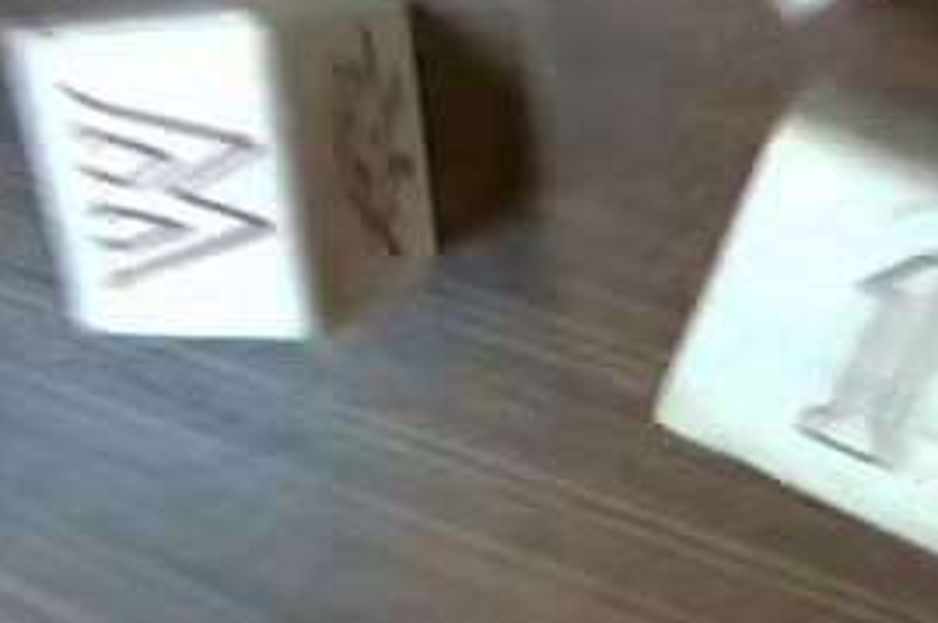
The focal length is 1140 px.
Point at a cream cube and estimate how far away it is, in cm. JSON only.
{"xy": [218, 120], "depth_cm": 10.2}
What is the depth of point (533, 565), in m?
0.150
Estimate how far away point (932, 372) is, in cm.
9.2
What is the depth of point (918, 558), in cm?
13.2
